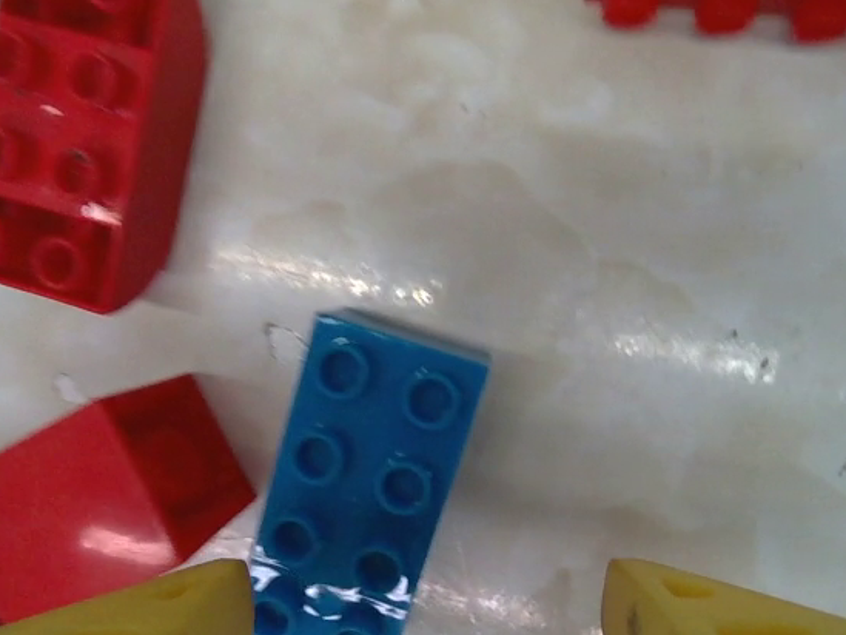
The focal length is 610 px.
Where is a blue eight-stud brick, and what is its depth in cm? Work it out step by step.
Pixel: (370, 493)
Edge pixels: (276, 466), (439, 518)
Size in the image = √((439 − 276)² + (518 − 466)²) = 171 px
Actual size ≈ 3.1 cm
Depth = focal length × actual size ÷ size in the image = 610 × 3.1 ÷ 171 = 11.1 cm
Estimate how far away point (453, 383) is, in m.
0.105
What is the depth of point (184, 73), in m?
0.114
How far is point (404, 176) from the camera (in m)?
0.120
